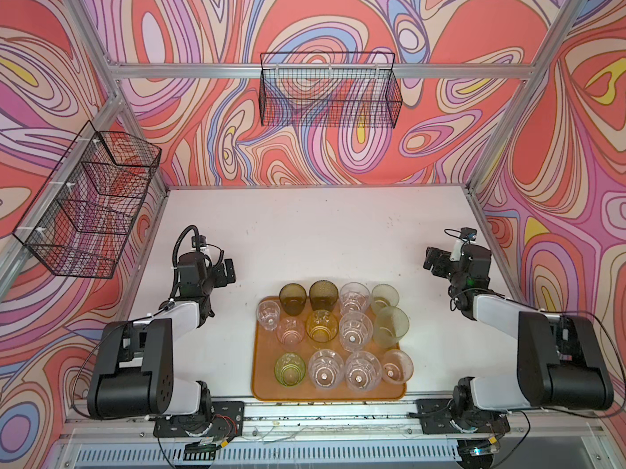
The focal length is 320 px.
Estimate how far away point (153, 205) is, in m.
1.218
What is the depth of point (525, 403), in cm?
50.9
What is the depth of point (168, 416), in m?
0.611
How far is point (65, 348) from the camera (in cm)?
75.9
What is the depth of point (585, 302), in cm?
77.0
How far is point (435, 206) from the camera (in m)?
1.174
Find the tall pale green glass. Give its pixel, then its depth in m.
(390, 324), 0.876 m
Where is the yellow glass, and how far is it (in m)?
(322, 326), 0.879 m
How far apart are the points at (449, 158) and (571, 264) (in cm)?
52.0
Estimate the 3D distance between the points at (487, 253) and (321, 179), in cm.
67.5
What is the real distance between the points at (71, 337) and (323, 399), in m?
0.625
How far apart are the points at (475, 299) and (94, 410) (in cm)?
68.2
